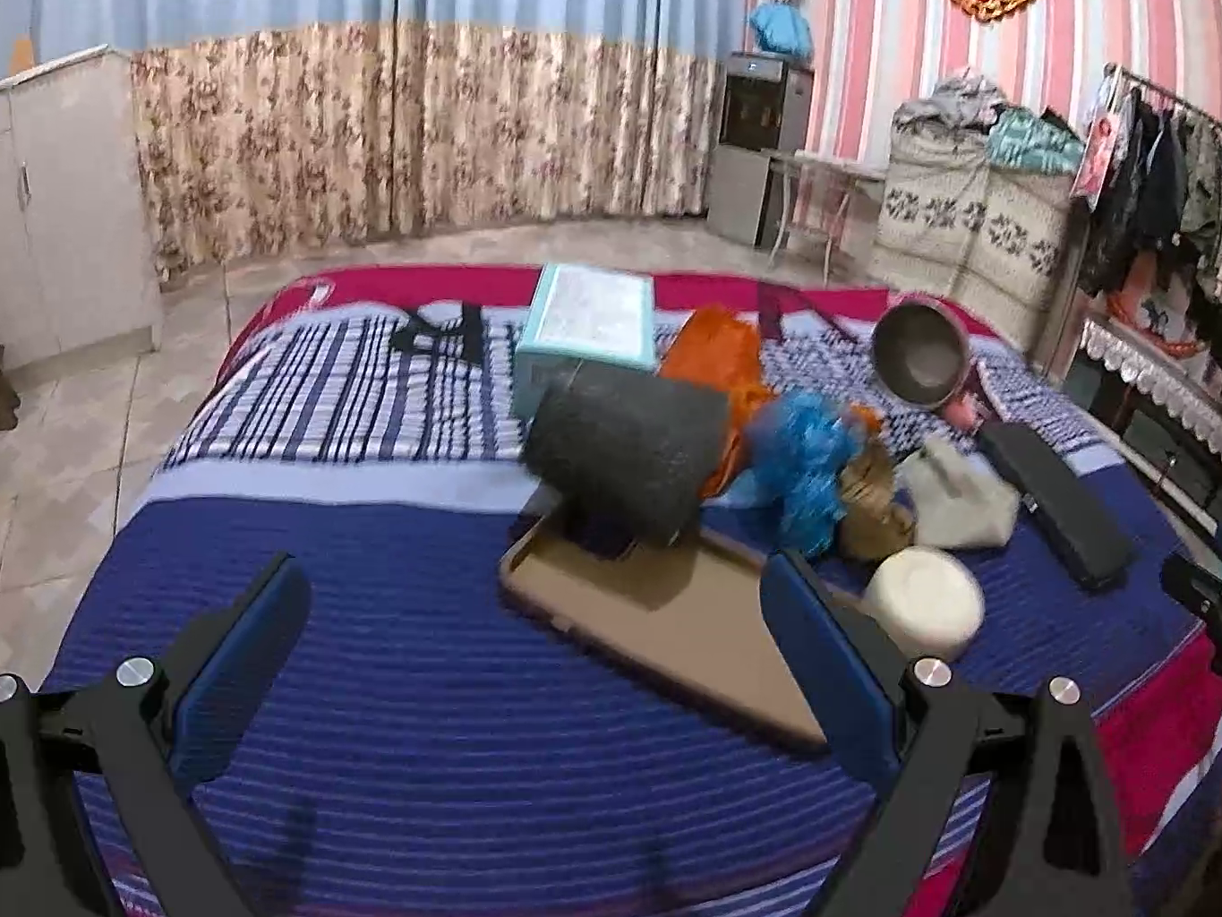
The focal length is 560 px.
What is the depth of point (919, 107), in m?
1.47
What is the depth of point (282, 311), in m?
0.40
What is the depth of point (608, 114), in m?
2.44
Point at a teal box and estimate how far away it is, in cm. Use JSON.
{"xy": [591, 326], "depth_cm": 29.6}
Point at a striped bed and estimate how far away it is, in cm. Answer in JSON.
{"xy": [398, 693], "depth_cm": 16.4}
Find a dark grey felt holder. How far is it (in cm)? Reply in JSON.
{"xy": [631, 460], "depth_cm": 20.2}
